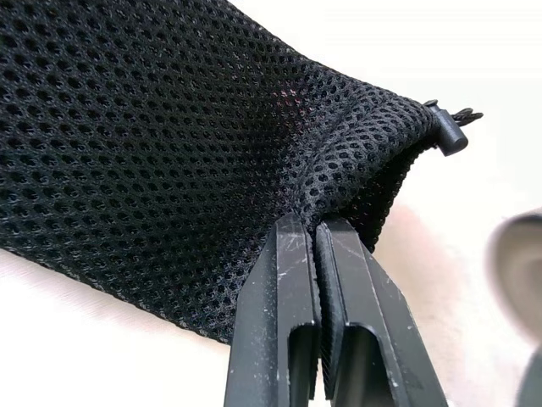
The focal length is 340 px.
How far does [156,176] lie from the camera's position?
0.304 feet

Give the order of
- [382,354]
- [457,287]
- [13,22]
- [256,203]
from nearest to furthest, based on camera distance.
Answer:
[382,354], [13,22], [256,203], [457,287]

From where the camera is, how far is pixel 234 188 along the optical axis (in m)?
0.11

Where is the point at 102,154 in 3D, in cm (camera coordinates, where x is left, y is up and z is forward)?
(4.3, 1.3, 8.4)

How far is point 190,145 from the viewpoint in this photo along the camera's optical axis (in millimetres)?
100

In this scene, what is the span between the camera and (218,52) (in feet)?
0.36

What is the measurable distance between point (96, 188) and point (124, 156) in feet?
0.04

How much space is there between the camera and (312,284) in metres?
0.07

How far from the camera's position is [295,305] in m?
0.06

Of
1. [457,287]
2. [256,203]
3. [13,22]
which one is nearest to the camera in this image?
[13,22]

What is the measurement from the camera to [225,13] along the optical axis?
0.11 metres

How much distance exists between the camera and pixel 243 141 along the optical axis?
0.11 meters

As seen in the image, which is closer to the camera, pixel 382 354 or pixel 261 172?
pixel 382 354

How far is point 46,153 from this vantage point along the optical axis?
0.08 m

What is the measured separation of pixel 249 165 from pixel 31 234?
0.209 ft

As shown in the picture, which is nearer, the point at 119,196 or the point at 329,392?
the point at 329,392

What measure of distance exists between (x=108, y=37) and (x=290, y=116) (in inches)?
2.42

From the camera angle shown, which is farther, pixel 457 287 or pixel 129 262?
pixel 457 287

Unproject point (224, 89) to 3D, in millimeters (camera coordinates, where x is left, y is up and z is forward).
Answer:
(15, 38, 110)

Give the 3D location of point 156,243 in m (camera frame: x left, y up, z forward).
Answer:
(0.031, -0.011, 0.091)

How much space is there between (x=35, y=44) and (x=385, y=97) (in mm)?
101
